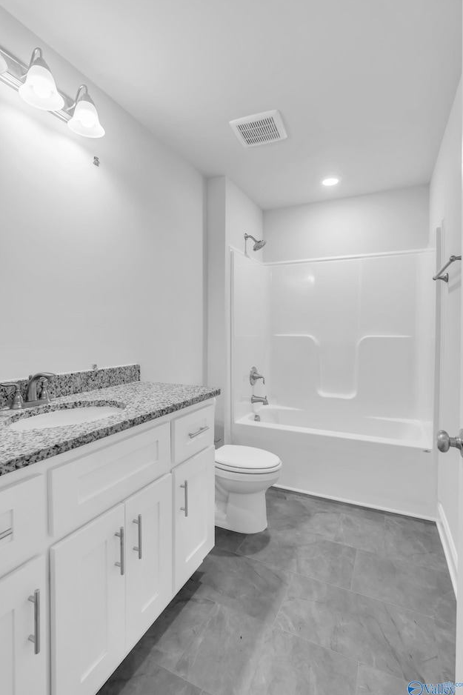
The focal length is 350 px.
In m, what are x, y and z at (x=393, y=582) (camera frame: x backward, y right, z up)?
(-1.70, 0.79, -1.14)

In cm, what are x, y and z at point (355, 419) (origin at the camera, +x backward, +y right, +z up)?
(-324, 115, -67)

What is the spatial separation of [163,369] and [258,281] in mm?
1544

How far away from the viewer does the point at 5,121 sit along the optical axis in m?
1.31

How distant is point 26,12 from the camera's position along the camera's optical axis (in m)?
1.33

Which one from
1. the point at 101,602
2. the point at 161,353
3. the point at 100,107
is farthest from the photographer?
the point at 161,353

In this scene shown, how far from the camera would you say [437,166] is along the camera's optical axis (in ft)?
8.06

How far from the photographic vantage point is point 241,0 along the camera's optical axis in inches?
51.4

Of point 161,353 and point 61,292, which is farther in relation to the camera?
point 161,353

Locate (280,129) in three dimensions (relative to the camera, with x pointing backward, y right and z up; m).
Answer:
(-2.09, 0.29, 1.31)

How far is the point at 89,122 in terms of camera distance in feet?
4.86

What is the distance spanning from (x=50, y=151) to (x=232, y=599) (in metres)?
2.13

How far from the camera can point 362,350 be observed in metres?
3.23

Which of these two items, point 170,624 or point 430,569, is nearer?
point 170,624

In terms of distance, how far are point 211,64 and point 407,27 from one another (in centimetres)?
83

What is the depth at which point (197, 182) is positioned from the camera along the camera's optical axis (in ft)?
8.66

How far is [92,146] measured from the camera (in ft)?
5.56

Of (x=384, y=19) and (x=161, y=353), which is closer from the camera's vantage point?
(x=384, y=19)

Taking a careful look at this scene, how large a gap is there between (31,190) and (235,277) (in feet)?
5.57

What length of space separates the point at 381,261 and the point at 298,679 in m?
2.94

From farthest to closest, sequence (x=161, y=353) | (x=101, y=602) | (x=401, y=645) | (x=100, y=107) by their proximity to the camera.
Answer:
(x=161, y=353) > (x=100, y=107) > (x=401, y=645) > (x=101, y=602)

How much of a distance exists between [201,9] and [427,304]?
2.52m

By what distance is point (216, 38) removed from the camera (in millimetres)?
1480
